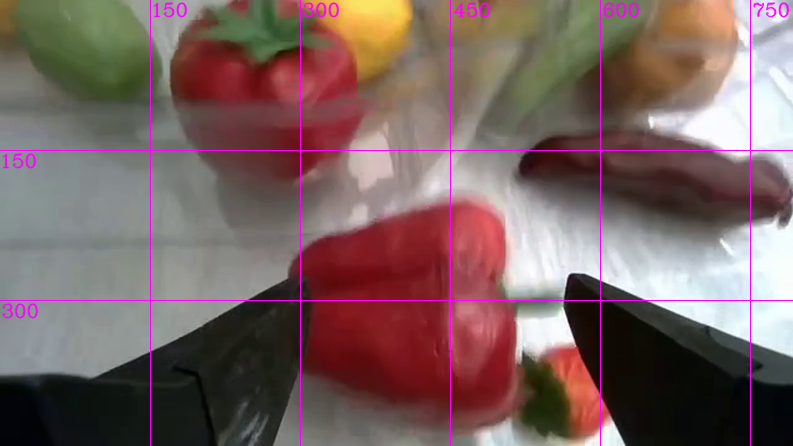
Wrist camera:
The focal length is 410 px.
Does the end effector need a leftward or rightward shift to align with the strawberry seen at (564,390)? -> right
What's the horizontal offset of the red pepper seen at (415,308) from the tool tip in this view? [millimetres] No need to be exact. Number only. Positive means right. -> -6
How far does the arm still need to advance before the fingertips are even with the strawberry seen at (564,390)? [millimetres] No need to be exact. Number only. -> 14
